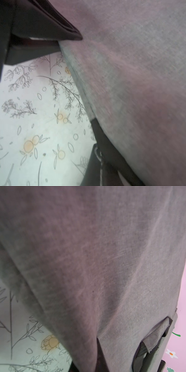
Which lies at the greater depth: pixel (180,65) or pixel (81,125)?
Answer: pixel (81,125)
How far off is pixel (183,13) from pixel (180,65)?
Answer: about 6.4 centimetres
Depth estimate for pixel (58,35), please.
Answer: about 9.5 centimetres
